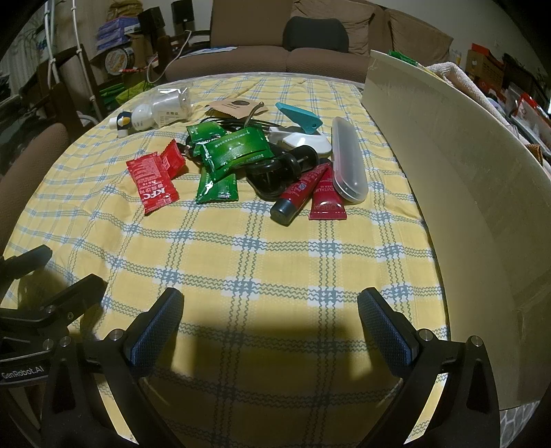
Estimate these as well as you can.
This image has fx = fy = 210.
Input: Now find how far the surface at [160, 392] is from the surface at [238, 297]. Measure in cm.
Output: roughly 7.1 centimeters
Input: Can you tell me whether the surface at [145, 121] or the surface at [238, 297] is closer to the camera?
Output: It's the surface at [238, 297].
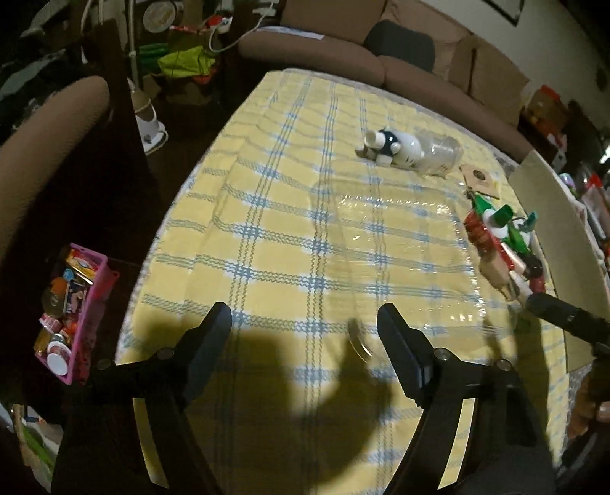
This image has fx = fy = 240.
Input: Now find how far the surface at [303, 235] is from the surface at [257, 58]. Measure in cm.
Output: roughly 92.7 centimeters
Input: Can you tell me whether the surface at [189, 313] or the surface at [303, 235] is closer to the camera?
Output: It's the surface at [189, 313].
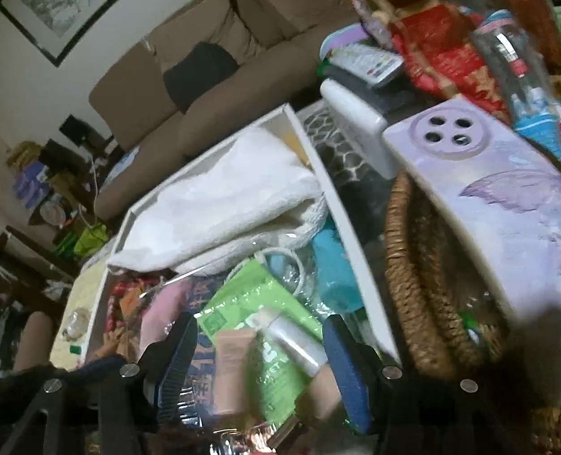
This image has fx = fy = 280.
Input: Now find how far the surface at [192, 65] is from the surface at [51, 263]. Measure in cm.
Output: roughly 133.5 centimeters
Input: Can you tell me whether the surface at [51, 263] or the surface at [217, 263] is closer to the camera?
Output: It's the surface at [217, 263].
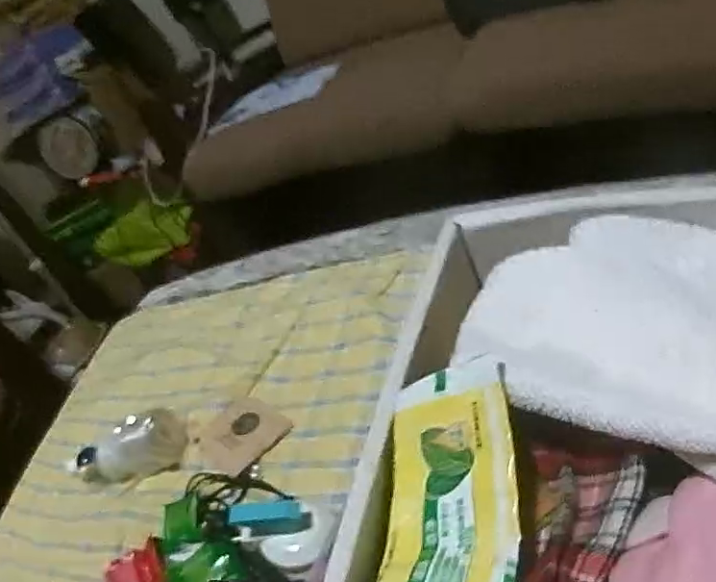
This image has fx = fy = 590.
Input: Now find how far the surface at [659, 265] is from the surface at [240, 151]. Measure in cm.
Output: roughly 102.9 centimeters
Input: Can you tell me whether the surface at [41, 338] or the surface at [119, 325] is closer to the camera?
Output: It's the surface at [119, 325].
